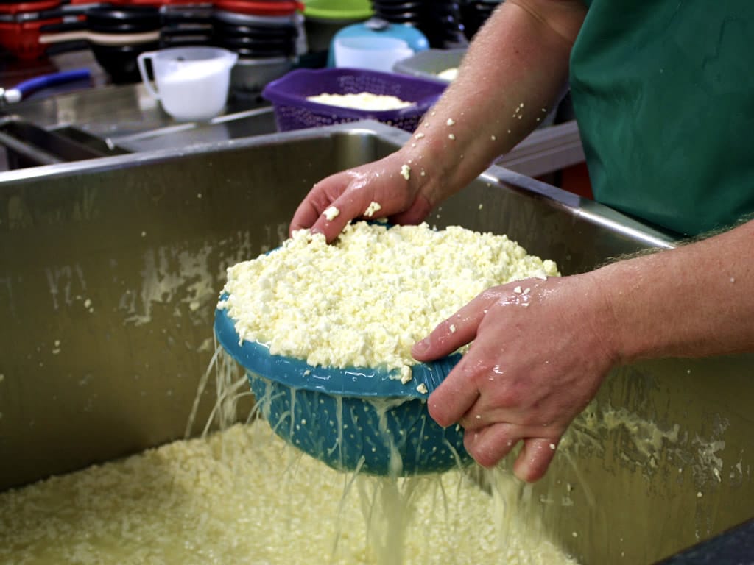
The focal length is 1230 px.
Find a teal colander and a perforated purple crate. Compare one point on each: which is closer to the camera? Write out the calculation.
Teal colander: at (348, 409), depth: about 98.6 cm
Perforated purple crate: at (347, 83), depth: about 179.0 cm
Compare the depths: 98.6 < 179.0
Answer: teal colander
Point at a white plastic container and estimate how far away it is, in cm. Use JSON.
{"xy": [189, 80], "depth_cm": 182.5}
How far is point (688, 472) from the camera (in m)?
1.10
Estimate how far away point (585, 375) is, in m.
0.94
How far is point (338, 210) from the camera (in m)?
1.15
